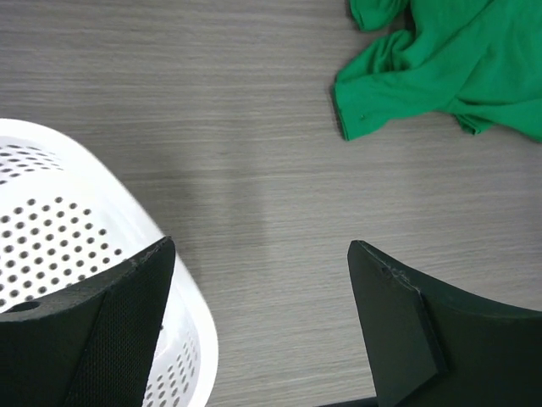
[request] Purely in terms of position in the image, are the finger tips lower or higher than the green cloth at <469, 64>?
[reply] lower
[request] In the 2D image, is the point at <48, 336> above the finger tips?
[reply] no
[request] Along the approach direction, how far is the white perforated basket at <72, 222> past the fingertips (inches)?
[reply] 3 inches
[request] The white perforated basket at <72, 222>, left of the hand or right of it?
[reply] left
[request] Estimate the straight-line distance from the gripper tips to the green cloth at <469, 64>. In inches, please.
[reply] 12 inches
